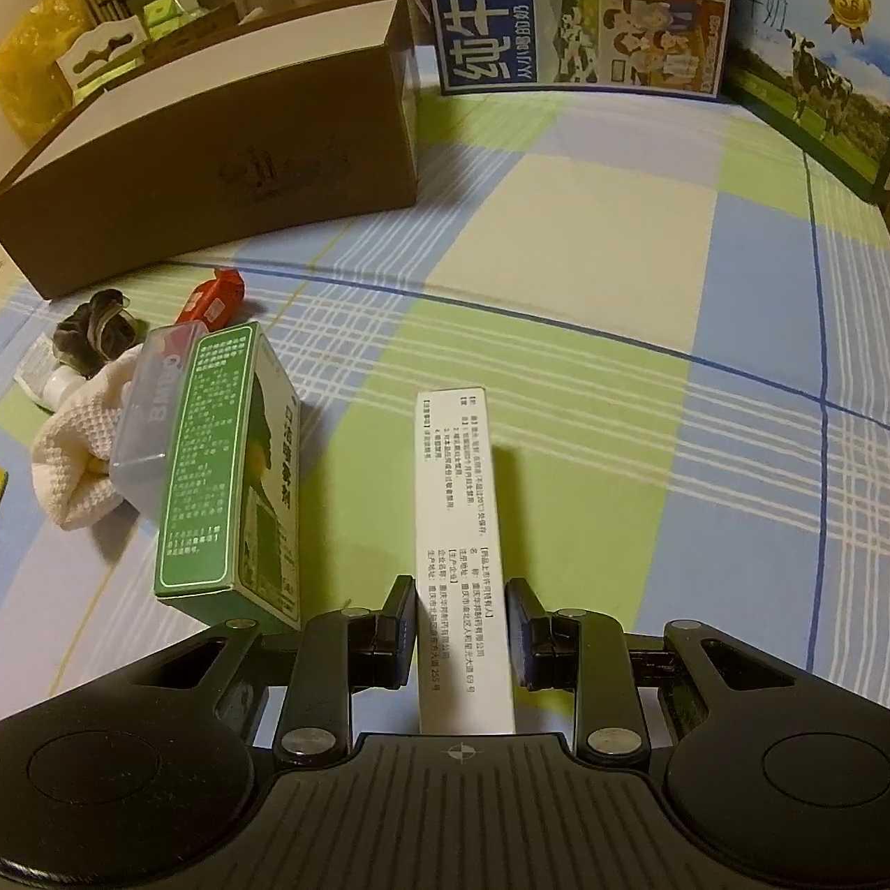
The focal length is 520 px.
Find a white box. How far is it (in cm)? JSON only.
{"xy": [463, 627], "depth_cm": 12.2}
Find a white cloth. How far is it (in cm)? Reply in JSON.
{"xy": [72, 447], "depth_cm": 18.7}
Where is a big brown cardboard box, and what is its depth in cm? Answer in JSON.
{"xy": [285, 122], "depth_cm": 24.3}
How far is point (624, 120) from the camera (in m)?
0.353
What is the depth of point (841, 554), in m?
0.172
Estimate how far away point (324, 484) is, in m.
0.218
